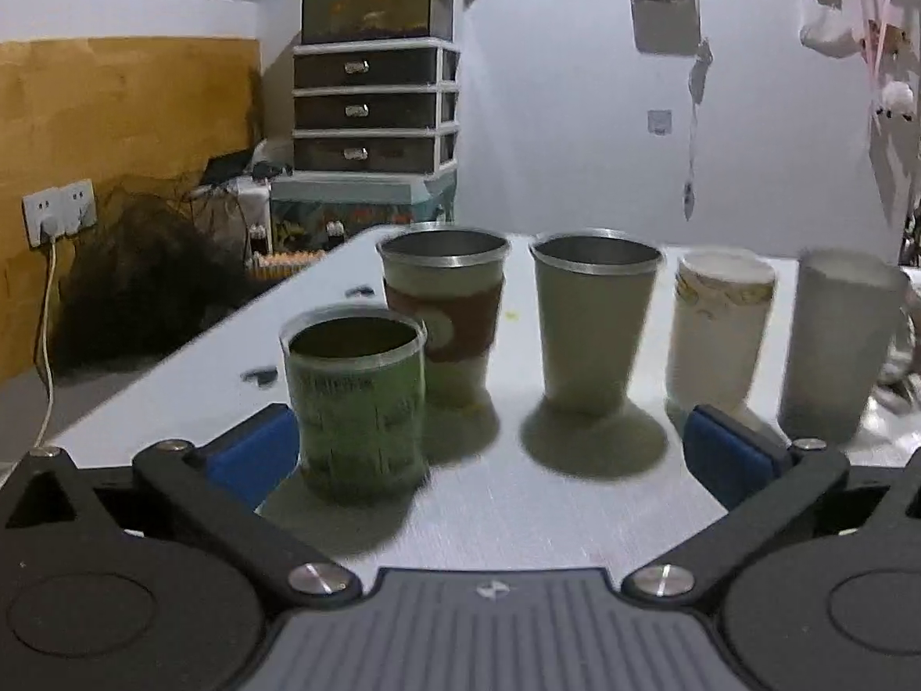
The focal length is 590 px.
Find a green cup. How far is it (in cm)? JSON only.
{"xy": [358, 407], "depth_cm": 26.5}
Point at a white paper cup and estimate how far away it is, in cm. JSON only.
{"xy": [720, 337], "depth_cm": 32.8}
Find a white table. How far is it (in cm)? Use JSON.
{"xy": [532, 517], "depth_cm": 27.7}
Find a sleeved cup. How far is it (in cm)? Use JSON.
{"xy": [444, 309], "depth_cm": 34.3}
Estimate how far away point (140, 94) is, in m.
0.996
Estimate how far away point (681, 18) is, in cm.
116.2
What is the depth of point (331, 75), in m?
1.145
